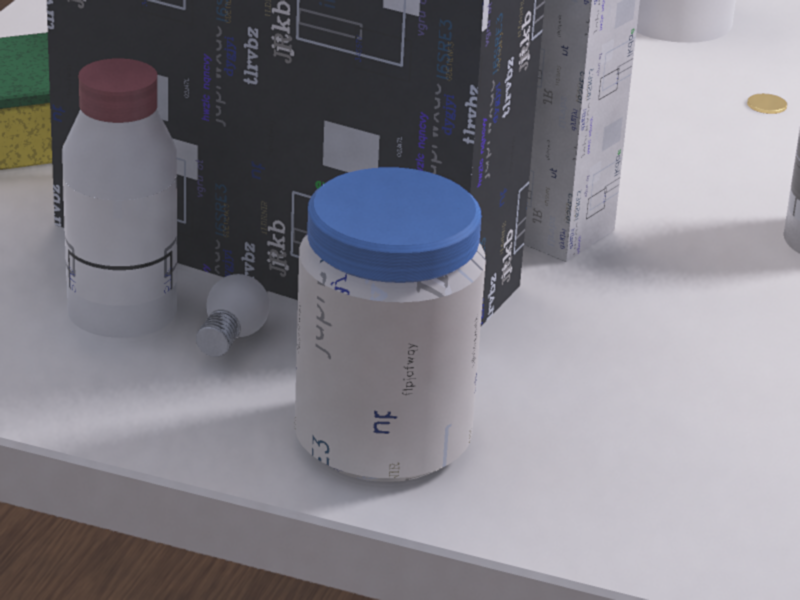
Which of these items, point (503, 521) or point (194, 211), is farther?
point (194, 211)

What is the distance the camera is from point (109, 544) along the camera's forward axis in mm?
2097

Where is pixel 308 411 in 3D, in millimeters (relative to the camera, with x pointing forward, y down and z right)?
(819, 41, -33)

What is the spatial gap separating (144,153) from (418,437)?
0.159m

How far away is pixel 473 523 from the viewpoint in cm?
80.5

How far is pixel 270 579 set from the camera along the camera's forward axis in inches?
81.23

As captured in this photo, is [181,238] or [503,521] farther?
[181,238]

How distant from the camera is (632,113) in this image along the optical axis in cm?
109.8

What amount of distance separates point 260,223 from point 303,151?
0.140 ft

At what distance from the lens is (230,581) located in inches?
81.03

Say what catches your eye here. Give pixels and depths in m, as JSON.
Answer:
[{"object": "coin", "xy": [767, 103], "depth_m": 1.110}, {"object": "bulb", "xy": [232, 313], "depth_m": 0.885}]

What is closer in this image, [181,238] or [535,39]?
[535,39]

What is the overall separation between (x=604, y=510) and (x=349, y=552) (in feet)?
0.307

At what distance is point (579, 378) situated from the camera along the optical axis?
2.922ft

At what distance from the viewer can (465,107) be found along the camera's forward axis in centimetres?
85.0

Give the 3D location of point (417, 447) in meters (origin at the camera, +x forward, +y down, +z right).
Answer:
(0.812, 0.053, 0.006)

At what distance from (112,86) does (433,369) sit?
0.562ft

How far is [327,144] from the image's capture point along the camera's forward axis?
888 millimetres
